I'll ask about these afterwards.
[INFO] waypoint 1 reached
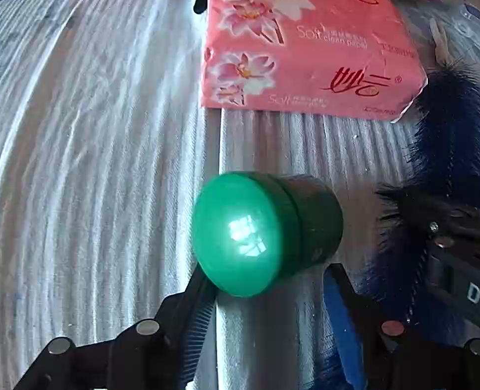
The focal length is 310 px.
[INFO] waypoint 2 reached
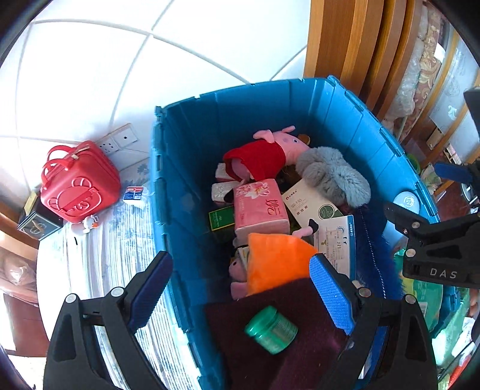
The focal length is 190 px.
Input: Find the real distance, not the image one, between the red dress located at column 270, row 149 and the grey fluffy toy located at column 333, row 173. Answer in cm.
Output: 13.3
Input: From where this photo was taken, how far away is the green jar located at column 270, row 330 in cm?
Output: 14.8
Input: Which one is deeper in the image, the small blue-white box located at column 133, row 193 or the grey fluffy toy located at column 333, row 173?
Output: small blue-white box
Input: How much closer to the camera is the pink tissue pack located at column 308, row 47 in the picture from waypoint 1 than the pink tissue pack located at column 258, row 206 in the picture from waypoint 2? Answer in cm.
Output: 18.5
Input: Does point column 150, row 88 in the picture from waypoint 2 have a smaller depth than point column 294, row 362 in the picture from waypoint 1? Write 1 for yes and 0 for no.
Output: 0
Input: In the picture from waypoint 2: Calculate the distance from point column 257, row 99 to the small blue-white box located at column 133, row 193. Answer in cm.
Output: 46.8
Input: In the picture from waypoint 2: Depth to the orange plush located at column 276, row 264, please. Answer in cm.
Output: 21.6
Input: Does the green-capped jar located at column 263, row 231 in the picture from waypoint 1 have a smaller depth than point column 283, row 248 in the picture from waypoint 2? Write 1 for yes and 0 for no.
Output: 1
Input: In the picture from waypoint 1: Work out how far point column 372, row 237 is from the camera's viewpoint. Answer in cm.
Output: 13.8
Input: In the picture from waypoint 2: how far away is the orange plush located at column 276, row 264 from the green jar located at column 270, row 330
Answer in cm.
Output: 8.5
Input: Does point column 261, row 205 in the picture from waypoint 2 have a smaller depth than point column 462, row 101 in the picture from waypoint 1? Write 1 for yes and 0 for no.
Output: 0
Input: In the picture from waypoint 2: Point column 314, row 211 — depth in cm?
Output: 32.0
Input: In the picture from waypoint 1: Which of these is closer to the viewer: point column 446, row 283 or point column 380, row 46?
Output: point column 446, row 283
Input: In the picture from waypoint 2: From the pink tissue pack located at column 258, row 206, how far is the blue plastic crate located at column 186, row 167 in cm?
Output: 15.1
